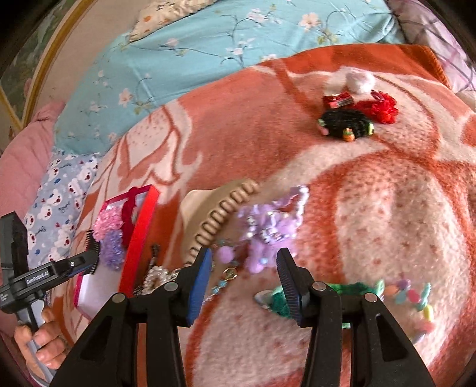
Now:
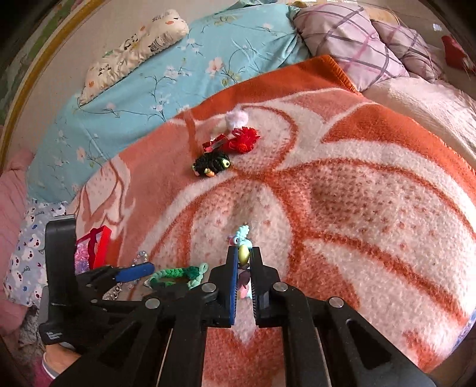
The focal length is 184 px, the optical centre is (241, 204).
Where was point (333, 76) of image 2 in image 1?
[433, 70]
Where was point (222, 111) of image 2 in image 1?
[325, 69]
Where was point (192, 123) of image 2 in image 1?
[285, 74]
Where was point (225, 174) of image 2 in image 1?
[370, 144]
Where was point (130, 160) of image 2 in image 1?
[193, 106]
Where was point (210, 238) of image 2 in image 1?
[376, 235]
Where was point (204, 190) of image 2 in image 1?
[344, 157]
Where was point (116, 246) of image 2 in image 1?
[166, 214]
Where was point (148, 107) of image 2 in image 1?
[222, 48]
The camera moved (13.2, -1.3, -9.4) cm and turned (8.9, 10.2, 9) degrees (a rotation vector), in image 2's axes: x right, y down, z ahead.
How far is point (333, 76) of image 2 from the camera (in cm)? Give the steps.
Match in image 1: (433, 70)
Lens distortion: too large to triangulate
Depth ≈ 37.5 cm
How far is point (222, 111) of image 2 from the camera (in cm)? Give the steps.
Match in image 1: (325, 69)
Lens distortion: too large to triangulate
Depth ≈ 44.9 cm
